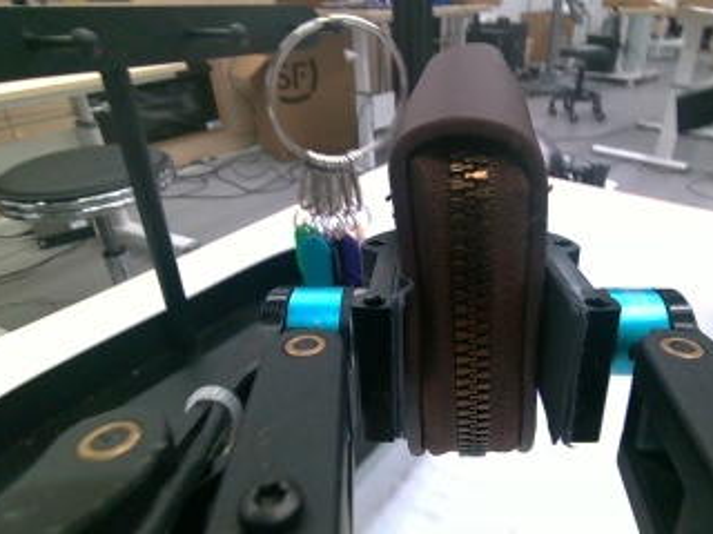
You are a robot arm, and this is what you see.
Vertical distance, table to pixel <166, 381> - 0 mm
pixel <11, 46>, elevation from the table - 183 mm
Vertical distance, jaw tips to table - 138 mm
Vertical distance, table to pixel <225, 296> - 22 mm
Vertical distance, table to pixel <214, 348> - 0 mm
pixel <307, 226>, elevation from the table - 70 mm
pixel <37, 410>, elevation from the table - 16 mm
